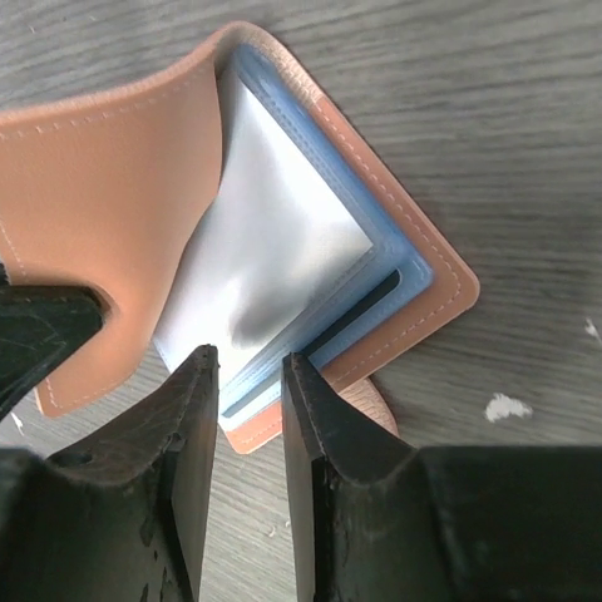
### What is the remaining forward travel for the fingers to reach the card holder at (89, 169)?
1.8 cm

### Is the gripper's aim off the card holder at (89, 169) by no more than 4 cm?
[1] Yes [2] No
2

